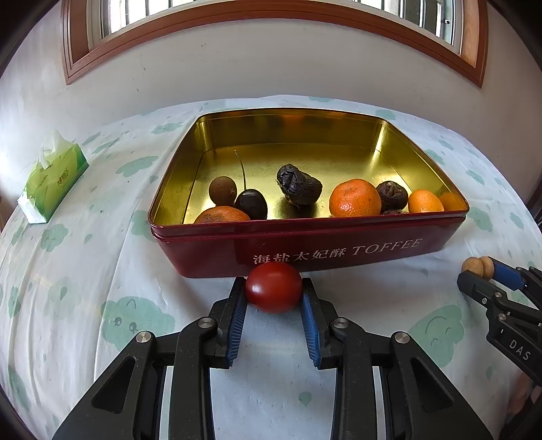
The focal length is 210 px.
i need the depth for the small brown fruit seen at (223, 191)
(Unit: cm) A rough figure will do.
16 cm
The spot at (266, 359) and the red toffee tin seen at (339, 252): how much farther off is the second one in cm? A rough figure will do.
2 cm
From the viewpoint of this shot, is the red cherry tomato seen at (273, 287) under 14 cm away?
yes
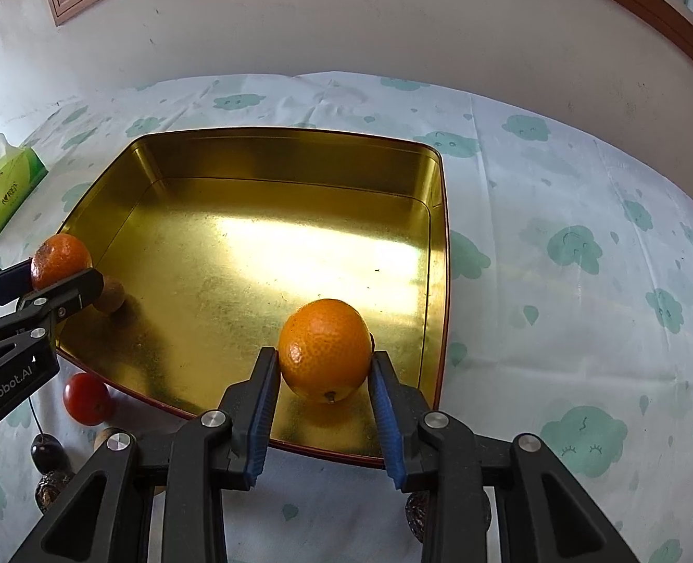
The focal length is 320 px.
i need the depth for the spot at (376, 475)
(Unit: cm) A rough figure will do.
13 cm
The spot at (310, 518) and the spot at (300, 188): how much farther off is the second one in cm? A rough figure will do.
11 cm
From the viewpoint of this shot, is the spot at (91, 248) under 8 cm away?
no
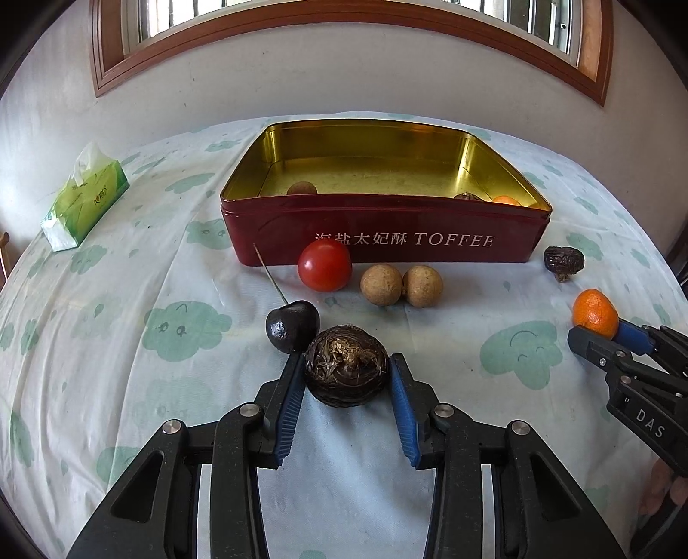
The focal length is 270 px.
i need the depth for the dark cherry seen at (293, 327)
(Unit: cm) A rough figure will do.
12 cm
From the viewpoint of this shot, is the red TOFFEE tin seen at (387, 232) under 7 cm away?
no
